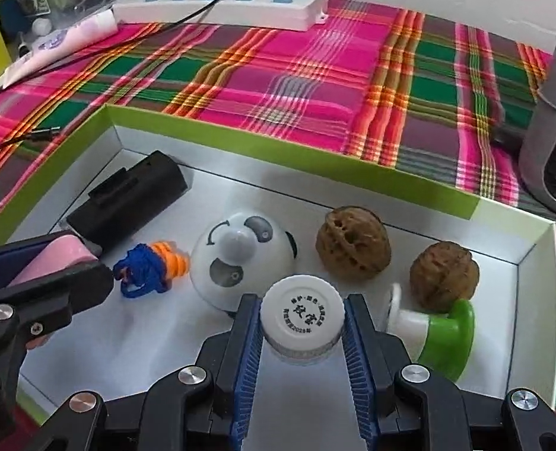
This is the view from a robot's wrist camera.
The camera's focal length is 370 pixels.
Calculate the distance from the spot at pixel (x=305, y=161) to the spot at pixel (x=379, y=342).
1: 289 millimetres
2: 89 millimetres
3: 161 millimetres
2

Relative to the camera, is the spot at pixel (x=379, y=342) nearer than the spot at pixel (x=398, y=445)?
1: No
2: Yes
1

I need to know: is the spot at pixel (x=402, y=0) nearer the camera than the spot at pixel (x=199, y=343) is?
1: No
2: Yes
1

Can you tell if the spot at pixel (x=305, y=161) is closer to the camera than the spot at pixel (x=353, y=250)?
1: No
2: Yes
1

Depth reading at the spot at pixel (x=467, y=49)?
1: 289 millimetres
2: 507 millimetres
1

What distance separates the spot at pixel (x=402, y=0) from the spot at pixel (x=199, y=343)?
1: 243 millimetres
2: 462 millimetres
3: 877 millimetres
2

